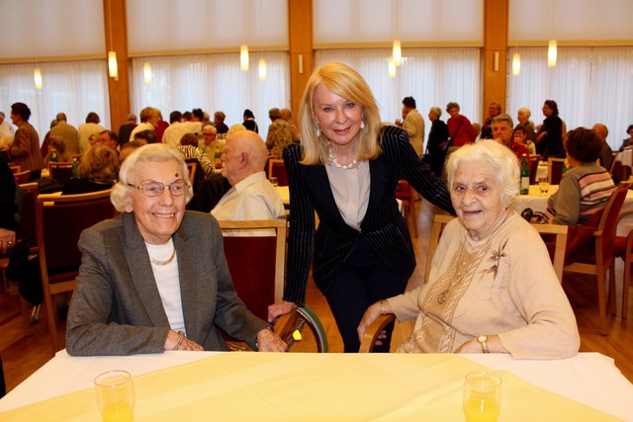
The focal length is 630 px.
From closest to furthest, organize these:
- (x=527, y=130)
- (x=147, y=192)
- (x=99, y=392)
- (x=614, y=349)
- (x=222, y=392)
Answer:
(x=99, y=392) → (x=222, y=392) → (x=147, y=192) → (x=614, y=349) → (x=527, y=130)

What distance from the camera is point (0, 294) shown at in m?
5.34

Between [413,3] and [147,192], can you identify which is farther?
[413,3]

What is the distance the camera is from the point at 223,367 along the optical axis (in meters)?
1.49

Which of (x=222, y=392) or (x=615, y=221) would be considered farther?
(x=615, y=221)

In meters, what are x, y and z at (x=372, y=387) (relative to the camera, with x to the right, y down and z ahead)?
(0.12, 0.38, 1.35)

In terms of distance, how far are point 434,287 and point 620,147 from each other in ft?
37.1

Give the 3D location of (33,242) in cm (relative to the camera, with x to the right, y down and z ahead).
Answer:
(-195, 22, 434)

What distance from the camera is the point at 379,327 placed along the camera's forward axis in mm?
2115

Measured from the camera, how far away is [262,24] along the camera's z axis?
13055 mm

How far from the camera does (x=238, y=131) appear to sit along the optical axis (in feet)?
11.6

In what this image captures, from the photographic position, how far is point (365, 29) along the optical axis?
12.9 meters

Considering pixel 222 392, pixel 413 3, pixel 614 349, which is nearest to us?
pixel 222 392

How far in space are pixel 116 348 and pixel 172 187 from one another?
0.58 m

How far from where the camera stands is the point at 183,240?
2.01 meters

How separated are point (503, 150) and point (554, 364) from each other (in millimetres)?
695

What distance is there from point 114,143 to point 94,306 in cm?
575

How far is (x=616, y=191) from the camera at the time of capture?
3934mm

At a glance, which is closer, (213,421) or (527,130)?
(213,421)

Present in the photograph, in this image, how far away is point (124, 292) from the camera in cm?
184

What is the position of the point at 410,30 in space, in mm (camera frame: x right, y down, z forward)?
(1915, -3669, 12805)

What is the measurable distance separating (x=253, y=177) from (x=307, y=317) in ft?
3.63

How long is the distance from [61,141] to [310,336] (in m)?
5.79
